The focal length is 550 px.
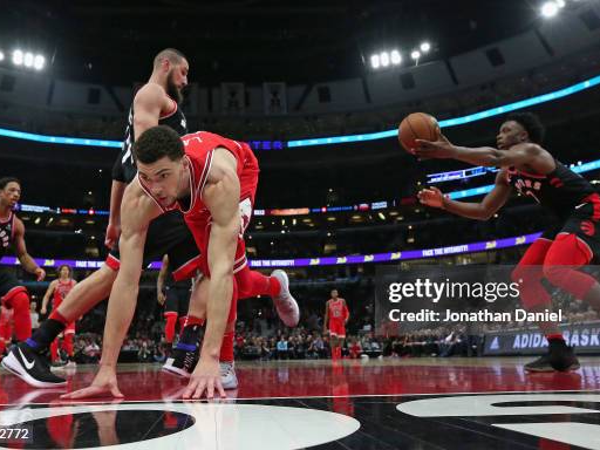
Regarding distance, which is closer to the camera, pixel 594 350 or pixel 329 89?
pixel 594 350

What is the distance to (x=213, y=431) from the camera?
4.91ft

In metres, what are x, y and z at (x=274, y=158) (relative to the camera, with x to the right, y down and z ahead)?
(-1.38, -3.64, 30.42)

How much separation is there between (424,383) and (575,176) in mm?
2069

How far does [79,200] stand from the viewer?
32.1m

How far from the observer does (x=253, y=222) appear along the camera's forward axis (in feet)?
109

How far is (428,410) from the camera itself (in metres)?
1.95

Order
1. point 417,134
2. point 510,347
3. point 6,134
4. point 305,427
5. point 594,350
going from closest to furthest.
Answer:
point 305,427, point 417,134, point 594,350, point 510,347, point 6,134

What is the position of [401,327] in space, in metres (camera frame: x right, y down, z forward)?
(3.68, 3.72, 20.01)

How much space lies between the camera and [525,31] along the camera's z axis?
26.0 m

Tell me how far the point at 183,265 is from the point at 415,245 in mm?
27753

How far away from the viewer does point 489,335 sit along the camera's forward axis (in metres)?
14.9

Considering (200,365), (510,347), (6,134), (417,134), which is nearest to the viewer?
(200,365)

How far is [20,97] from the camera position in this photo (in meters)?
27.8

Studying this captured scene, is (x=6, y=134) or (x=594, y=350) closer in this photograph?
(x=594, y=350)

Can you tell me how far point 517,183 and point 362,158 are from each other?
87.0ft

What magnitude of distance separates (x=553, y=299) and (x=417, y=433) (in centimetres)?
1540

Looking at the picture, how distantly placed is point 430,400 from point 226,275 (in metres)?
1.02

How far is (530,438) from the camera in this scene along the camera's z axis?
4.29 feet

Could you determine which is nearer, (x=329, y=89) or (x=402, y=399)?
(x=402, y=399)

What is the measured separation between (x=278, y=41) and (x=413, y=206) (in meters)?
11.5

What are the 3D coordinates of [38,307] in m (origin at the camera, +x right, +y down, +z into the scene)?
(-13.88, 4.38, 29.60)

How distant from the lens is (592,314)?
40.0 ft
